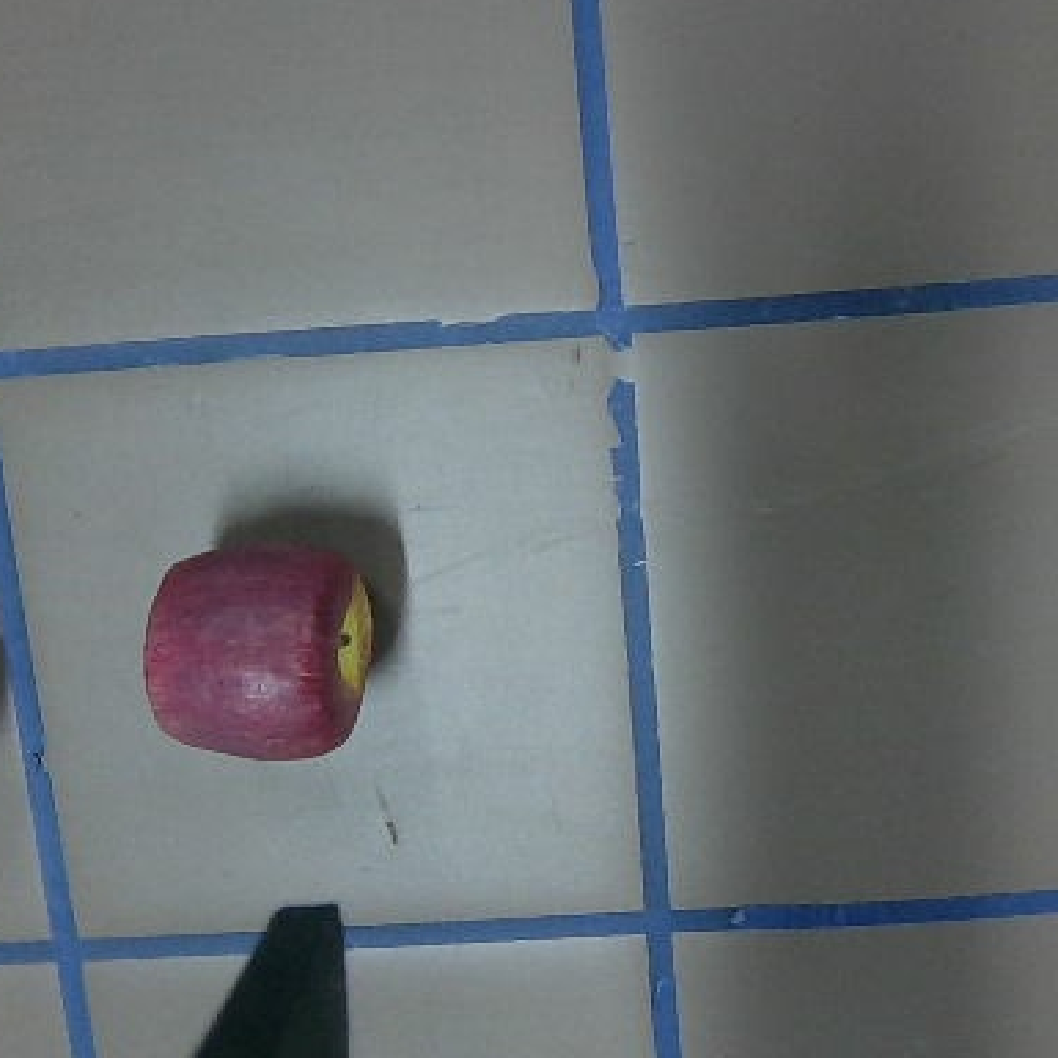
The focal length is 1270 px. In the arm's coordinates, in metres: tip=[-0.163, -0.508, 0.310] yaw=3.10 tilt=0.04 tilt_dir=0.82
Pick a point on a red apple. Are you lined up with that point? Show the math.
Red apple: pixel (262, 630)
Going straight down, the gripper lands at: (686, 502)
Offset right in the image ≈ -0.143 m
Offset up in the image ≈ -0.031 m
Image right, in the arm's axes = (cos(yaw), sin(yaw)) = (cos(3.10), sin(3.10)) = (-0.999, 0.042)
Image up, in the arm's axes = (-sin(yaw), cos(yaw)) = (-0.042, -0.999)
Move = offset right * image right + offset up * image up = -0.143 * (-0.999, 0.042) + (-0.031) * (-0.042, -0.999) = (0.144, 0.025) m
Target = tip + move = (-0.163, -0.508) + (0.144, 0.025) = (-0.019, -0.483) m
Distance to move = sqrt(0.144^2 + 0.025^2) = 0.146 m
Lined up (within 0.02 m)? 0.146 >= 0.02, so no
